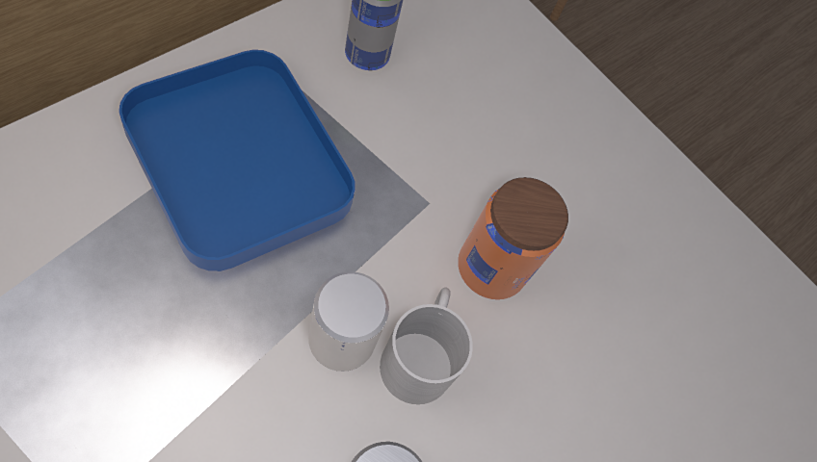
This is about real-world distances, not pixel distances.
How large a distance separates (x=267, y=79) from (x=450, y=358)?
0.429 m

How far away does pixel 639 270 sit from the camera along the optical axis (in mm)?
907

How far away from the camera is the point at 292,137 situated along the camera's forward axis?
90.2 centimetres

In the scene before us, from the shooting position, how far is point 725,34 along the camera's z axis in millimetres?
2468

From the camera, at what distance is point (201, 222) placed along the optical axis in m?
0.830

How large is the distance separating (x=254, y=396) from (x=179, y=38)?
0.841 meters

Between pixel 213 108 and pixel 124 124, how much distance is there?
0.111 m

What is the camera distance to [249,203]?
0.851m

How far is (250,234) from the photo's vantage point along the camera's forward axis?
0.834 meters

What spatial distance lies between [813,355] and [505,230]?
1.532ft

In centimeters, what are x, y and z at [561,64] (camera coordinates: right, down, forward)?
(22.0, -24.1, 103.9)

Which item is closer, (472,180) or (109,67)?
(472,180)

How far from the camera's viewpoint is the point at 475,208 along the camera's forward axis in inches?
35.68

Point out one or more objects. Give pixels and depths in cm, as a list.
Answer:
- can (347, 320): 69.6 cm
- tray (236, 158): 87.5 cm

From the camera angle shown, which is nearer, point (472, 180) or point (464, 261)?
point (464, 261)

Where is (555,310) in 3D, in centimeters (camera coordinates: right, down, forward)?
(17.6, 9.5, 86.2)

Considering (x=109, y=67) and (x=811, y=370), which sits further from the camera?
(x=109, y=67)

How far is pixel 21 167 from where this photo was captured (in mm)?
825
